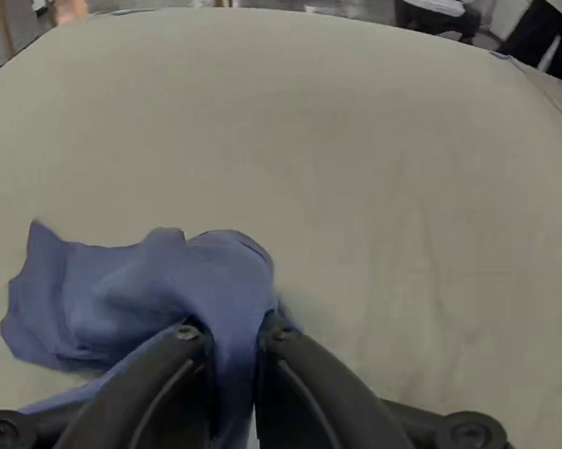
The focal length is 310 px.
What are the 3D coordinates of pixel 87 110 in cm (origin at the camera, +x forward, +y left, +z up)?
(42.9, 33.0, 19.1)

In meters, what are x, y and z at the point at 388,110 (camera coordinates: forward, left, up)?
(0.479, -0.187, 0.186)

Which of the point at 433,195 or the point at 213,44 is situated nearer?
the point at 433,195

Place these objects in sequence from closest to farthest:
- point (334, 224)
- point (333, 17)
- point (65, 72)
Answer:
1. point (334, 224)
2. point (65, 72)
3. point (333, 17)

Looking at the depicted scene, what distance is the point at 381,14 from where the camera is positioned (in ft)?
7.37

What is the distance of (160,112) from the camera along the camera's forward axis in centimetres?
43.2

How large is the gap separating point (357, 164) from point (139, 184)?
27.9cm

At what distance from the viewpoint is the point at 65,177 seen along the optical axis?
339 mm

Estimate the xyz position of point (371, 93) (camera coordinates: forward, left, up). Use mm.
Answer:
(508, -169, 229)

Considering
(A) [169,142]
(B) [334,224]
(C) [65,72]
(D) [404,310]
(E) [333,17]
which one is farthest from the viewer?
(E) [333,17]

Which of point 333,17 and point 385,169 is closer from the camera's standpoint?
point 385,169

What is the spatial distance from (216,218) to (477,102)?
595 millimetres

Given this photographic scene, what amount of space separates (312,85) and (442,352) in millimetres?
452

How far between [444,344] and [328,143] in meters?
0.29

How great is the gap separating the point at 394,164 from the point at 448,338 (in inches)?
9.19

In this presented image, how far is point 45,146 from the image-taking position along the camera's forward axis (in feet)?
1.21

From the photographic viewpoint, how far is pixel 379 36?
0.71m

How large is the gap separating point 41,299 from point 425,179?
18.52 inches

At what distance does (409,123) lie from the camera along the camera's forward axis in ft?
1.52

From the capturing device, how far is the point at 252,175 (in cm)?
36.7

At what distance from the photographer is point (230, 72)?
0.52 metres

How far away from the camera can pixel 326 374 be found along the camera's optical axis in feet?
0.25

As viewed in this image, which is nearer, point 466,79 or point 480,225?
point 480,225
